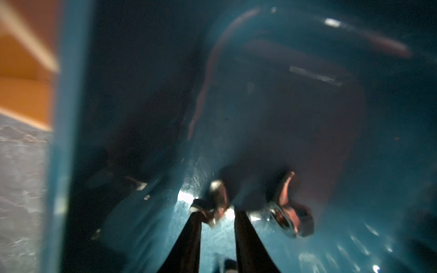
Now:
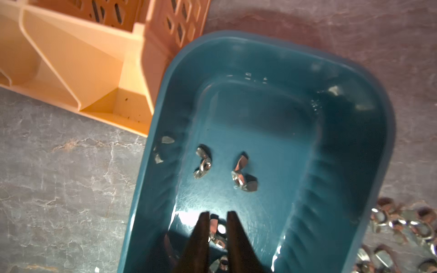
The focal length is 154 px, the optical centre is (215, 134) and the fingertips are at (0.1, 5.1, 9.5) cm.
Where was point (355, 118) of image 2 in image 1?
out of view
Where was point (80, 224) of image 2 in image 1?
[19, 258]
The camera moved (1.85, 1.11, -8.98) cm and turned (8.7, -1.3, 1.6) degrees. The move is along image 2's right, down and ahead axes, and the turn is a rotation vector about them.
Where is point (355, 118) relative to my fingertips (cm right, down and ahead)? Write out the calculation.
Same point in image 1: out of view, so can't triangulate
Estimated depth ~ 12.2 cm
Right of the camera = (x - centre x) * depth / focal length = (355 - 215) * 12.2 / 154 = 11.1 cm
Down from the camera = (y - centre y) * depth / focal length = (118 - 134) * 12.2 / 154 = -1.3 cm
From the fingertips = (right, down, depth) - fingertips = (11.1, -1.3, 12.2) - (0.1, 5.1, 9.5) = (11.0, -6.4, 2.7) cm
Between the fingers? no
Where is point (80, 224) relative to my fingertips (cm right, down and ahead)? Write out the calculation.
Same point in image 1: (19, 258)
Lens distortion: small
Without the rotation = (19, 258) rotated by (-8.7, 1.3, -1.6) degrees = (3, 304)
Shift in y = 304 - 224 = 80 px
Pixels from centre = 304 - 134 = 170 px
Depth = (focal length * move down - pixels from centre * move ahead) / shift = (154 * 1.11 - 170 * (-8.98)) / 80 = (170.94 - (-1526.6)) / 80 = 1697.54 / 80 = 21.2 cm
Right of the camera ~ -18.7 cm
Down from the camera ~ 11.7 cm
From the fingertips = (right, down, depth) - fingertips = (-18.7, 11.7, 21.2) - (0.1, 5.1, 9.5) = (-18.8, 6.6, 11.7) cm
Between the fingers? no
